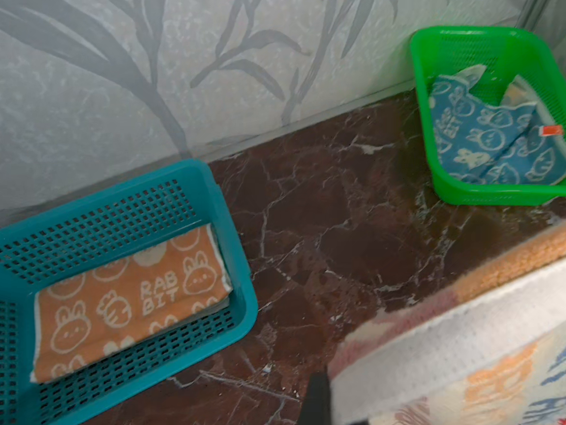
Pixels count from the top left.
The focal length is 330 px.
Query: Of the point at column 20, row 3 and the point at column 12, row 382, which lies nearer to the camera?
Result: point at column 20, row 3
Query: What's the distance to the point at column 384, row 128 from the camera position? I need it in cm. Just the number.
Result: 63.2
Query: the depth at the point at column 217, row 85? I need it in cm. Just the number.
Result: 57.8
